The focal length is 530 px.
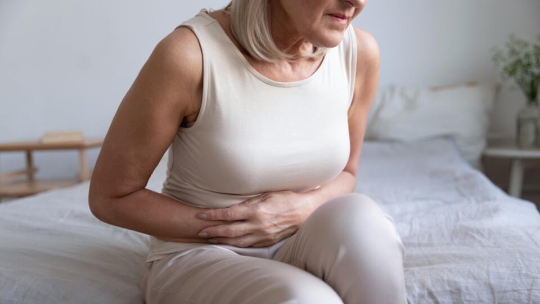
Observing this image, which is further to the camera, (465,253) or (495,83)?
(495,83)

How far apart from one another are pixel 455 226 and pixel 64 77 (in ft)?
8.94

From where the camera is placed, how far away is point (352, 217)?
81 centimetres

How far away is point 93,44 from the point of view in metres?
3.22

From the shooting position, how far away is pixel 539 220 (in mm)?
1395

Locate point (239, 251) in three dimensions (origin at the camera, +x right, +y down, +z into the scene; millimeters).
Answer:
(-54, 178, 945)

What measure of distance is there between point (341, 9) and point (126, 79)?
2523 mm

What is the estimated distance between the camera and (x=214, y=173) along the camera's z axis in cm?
94

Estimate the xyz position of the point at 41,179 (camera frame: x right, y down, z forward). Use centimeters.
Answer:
(-140, 17, 323)

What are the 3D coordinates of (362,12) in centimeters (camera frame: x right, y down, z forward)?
(53, -80, 302)

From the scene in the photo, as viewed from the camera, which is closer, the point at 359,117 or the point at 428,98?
the point at 359,117

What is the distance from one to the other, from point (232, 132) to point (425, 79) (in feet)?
7.89

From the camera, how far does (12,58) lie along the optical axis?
3271 millimetres

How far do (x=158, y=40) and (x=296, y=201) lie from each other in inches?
95.2

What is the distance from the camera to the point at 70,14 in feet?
10.5

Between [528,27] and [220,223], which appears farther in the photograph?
[528,27]

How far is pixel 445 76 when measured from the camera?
3.07 meters

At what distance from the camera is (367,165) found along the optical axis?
2.27 m

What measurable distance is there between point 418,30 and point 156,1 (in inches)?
60.9

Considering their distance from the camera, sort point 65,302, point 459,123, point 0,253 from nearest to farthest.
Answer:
point 65,302
point 0,253
point 459,123

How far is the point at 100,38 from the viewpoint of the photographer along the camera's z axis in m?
3.21

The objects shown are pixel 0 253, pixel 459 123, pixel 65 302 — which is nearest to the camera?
pixel 65 302

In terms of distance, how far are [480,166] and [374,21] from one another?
3.33 feet
